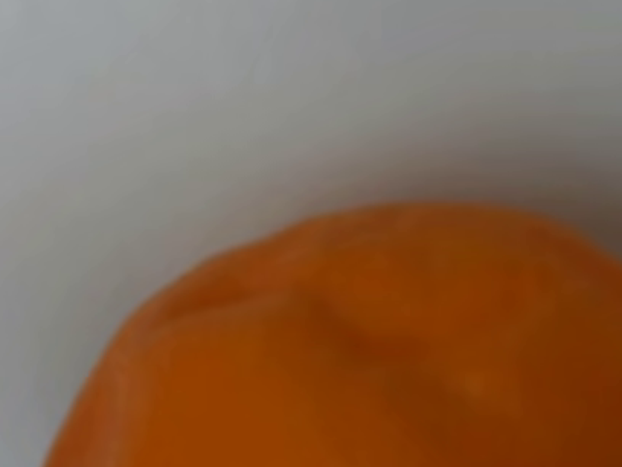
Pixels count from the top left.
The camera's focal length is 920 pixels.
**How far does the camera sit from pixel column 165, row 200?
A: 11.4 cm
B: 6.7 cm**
A

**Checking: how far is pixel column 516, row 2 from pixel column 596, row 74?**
1.3 cm.

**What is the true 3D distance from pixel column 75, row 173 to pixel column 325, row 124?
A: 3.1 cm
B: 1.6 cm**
A

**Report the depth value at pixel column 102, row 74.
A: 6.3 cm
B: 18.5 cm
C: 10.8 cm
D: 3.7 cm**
C

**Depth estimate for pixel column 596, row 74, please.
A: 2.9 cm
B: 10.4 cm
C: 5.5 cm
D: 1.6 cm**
B

